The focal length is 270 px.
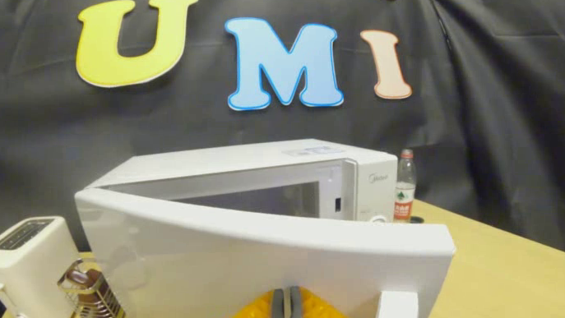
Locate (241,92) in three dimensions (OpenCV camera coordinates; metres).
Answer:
(-0.110, -0.204, 0.678)

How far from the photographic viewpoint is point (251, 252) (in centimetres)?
14.9

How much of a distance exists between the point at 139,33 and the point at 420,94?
100.9 centimetres

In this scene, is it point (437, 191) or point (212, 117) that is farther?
point (437, 191)

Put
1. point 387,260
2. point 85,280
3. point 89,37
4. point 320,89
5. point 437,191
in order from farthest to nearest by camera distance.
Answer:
point 437,191 → point 320,89 → point 89,37 → point 85,280 → point 387,260

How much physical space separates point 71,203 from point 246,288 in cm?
62.6

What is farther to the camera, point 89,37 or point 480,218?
point 480,218

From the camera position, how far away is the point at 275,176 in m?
0.329

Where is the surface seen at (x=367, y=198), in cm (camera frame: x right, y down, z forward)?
(12.3, 6.4, 36.3)

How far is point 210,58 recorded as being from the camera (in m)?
0.635

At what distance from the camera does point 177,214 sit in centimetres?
17.0

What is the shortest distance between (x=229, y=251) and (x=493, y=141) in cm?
110.5

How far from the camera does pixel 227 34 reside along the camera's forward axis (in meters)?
0.646

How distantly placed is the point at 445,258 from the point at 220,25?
76.2cm

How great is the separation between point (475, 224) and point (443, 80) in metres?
0.711

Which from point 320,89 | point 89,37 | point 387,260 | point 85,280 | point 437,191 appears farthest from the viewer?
point 437,191

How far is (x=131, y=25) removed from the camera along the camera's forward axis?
0.540 meters

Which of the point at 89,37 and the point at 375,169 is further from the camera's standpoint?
the point at 89,37

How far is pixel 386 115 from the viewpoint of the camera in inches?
33.97

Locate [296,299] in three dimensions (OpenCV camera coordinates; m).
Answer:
(0.008, 0.086, 0.122)

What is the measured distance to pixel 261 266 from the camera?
149 mm

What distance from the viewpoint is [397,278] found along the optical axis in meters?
0.123

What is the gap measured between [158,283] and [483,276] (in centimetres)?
56.5
